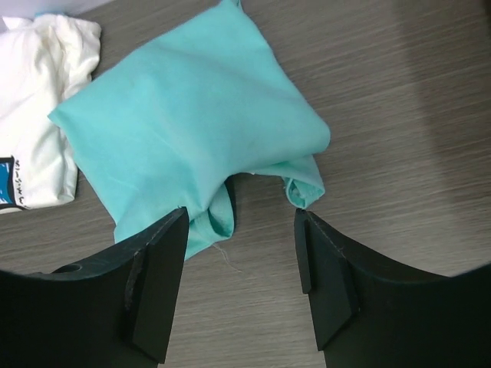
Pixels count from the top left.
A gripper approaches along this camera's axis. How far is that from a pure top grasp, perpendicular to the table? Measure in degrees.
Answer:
17
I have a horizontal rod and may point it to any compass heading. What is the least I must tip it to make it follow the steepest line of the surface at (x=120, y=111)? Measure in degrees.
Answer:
15
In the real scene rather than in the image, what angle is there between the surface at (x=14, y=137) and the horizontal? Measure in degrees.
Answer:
3
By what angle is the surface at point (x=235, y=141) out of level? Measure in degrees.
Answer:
13
